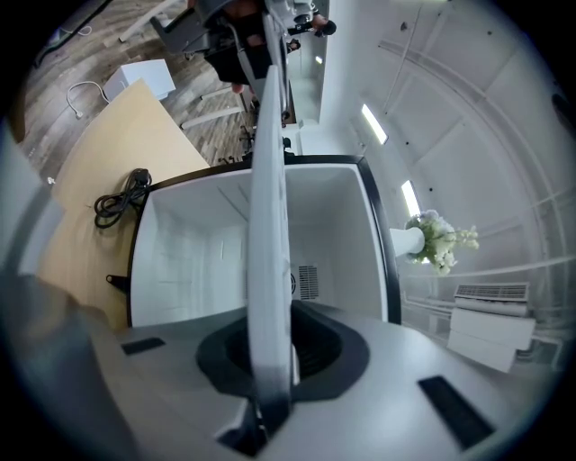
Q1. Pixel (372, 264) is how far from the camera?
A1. 16.1 cm

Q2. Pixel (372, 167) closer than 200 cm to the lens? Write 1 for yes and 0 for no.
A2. 0

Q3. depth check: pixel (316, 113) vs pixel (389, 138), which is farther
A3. Pixel (316, 113)

